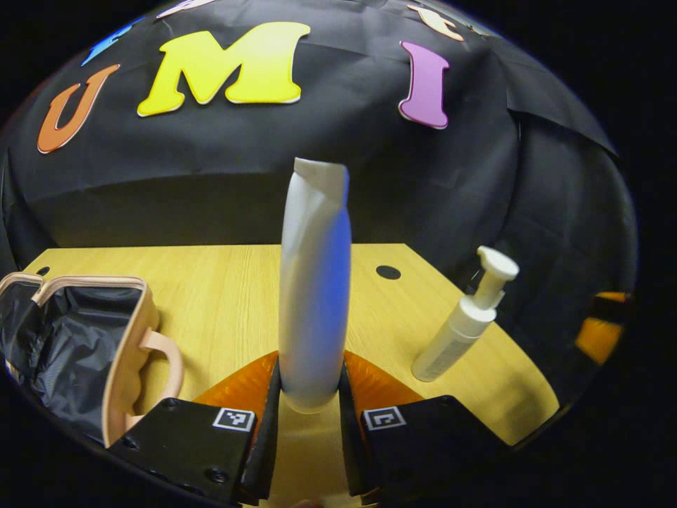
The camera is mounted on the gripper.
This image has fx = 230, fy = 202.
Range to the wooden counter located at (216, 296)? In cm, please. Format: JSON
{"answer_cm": 29.5}
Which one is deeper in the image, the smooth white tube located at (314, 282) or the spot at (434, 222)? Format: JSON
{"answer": "spot at (434, 222)"}
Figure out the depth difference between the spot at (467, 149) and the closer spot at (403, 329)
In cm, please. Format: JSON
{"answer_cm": 17.9}
